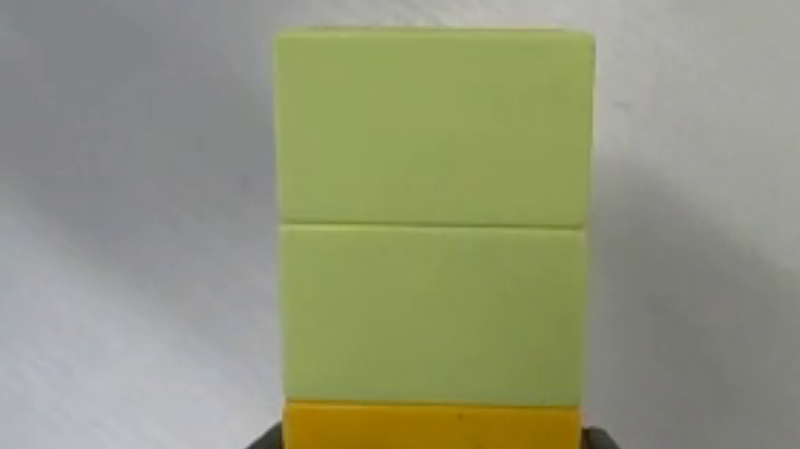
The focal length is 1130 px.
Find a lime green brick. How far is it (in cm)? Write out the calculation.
Position in the image: (435, 128)
Edge pixels: (277, 128), (591, 128)
Span in pixels = 591 - 277 = 314 px
True span ≈ 3.1 cm
Distance = focal length × true span / span in pixels = 1130 × 3.1 / 314 = 11.2 cm
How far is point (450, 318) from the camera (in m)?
0.116
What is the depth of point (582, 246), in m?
0.114
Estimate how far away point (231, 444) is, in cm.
24.0
